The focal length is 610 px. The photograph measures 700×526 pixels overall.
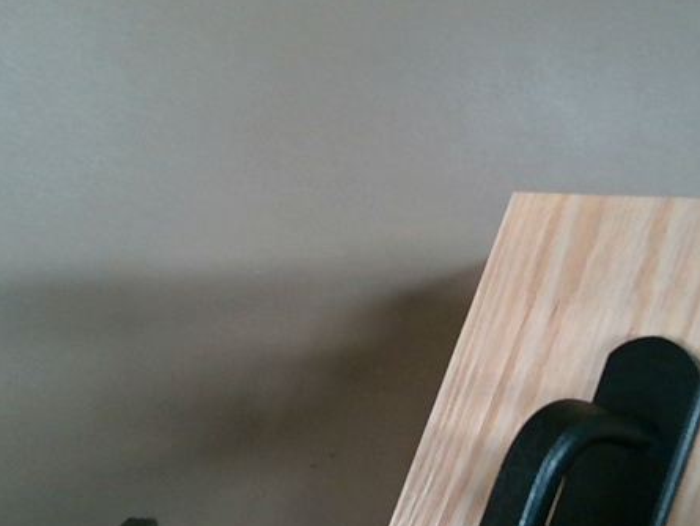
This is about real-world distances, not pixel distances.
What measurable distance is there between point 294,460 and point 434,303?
13.7cm

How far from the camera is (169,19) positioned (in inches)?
12.76

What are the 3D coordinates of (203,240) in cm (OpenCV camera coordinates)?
(-8.0, -1.2, 34.2)

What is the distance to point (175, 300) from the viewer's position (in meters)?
0.339

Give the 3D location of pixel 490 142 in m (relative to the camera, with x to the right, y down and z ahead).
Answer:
(0.094, -0.081, 0.413)

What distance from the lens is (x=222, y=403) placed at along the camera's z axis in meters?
0.356

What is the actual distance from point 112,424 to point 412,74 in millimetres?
270

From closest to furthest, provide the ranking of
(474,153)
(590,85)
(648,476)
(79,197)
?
1. (648,476)
2. (79,197)
3. (474,153)
4. (590,85)

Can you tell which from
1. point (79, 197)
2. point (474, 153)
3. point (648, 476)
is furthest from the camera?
point (474, 153)

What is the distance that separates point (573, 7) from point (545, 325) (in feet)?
1.064

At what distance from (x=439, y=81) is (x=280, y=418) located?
23.3cm

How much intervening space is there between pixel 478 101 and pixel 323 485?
271 mm

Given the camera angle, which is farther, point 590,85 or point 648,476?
point 590,85

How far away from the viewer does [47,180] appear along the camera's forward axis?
309mm

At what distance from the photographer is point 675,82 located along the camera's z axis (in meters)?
0.479

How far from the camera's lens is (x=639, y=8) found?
45.5 cm

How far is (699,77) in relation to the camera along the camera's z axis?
0.491 metres

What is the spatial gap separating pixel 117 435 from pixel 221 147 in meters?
0.168

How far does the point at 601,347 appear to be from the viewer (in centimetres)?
17.3

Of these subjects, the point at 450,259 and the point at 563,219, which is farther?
the point at 450,259

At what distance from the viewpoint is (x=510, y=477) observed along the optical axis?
134 mm

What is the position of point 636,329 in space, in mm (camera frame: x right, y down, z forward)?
(81, 19, 168)

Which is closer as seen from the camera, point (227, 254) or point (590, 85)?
point (227, 254)
